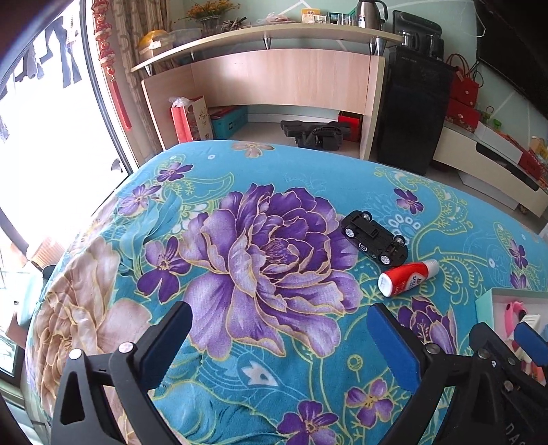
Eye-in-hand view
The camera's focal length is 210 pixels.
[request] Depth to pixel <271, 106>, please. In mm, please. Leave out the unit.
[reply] 1352
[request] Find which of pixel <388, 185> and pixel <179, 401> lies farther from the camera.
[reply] pixel <388, 185>
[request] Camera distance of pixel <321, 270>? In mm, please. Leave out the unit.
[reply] 196
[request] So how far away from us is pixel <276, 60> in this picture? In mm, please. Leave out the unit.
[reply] 906
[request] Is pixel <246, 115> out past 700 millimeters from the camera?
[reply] Yes.
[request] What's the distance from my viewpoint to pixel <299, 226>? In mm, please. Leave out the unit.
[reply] 229
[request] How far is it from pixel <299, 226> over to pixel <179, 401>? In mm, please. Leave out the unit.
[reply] 211
